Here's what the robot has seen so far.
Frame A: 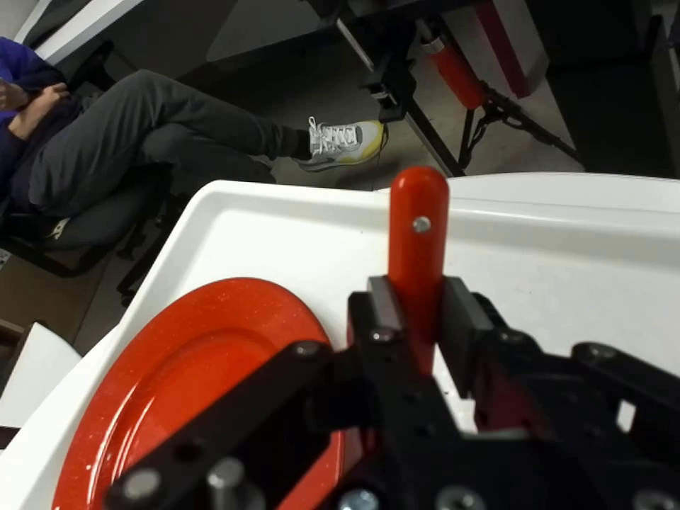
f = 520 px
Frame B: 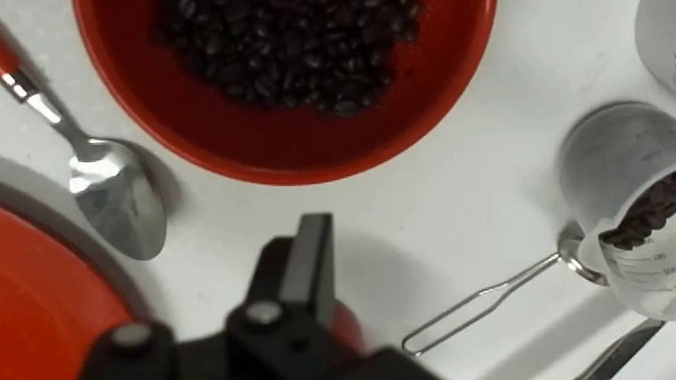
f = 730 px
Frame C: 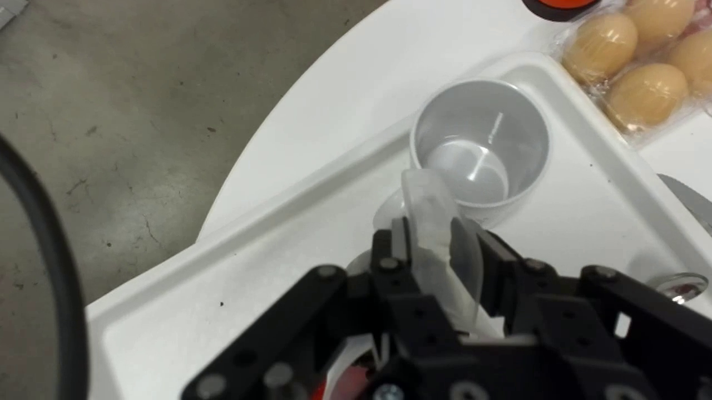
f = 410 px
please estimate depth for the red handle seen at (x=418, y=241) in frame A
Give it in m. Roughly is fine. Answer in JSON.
{"value_m": 0.15}
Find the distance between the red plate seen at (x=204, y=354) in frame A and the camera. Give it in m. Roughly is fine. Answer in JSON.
{"value_m": 0.38}
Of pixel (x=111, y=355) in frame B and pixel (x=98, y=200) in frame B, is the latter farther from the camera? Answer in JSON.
{"value": true}
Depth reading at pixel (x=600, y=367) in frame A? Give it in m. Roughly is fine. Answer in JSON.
{"value_m": 0.12}
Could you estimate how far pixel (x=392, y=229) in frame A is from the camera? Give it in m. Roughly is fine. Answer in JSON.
{"value_m": 0.16}
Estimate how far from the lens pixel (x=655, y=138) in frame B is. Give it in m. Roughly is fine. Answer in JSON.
{"value_m": 0.34}
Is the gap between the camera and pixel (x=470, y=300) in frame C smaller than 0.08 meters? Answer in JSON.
{"value": false}
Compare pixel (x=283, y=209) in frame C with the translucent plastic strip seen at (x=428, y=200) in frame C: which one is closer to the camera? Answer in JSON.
{"value": "translucent plastic strip seen at (x=428, y=200) in frame C"}
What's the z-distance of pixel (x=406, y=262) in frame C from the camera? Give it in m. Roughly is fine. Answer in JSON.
{"value_m": 0.13}
